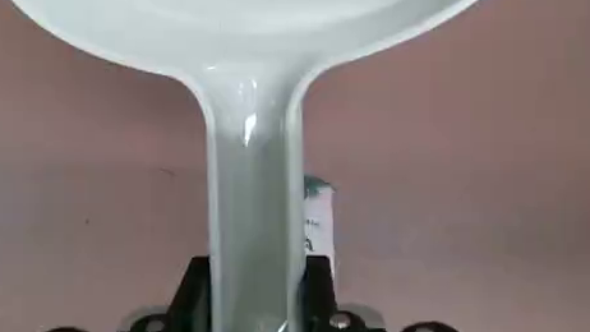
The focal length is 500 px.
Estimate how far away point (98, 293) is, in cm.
53.2
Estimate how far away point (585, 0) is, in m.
0.406
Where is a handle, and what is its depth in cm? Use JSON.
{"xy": [253, 106], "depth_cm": 15.3}
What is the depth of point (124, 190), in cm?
48.1
